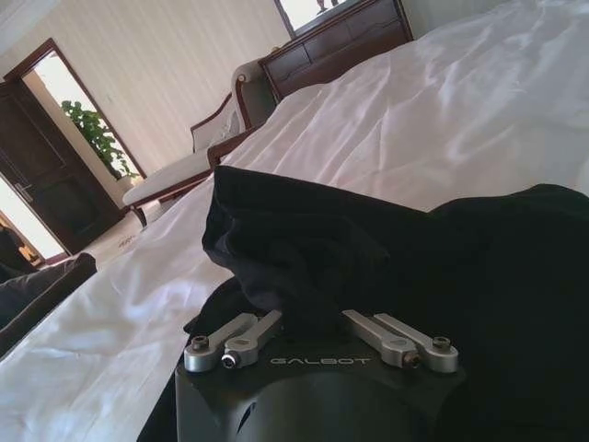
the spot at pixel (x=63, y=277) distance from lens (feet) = 1.9
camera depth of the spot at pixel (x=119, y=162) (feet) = 17.3
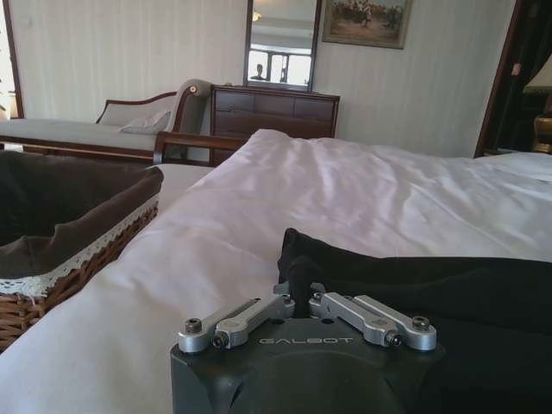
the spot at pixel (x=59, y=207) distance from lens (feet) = 1.8
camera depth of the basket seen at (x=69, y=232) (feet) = 1.0
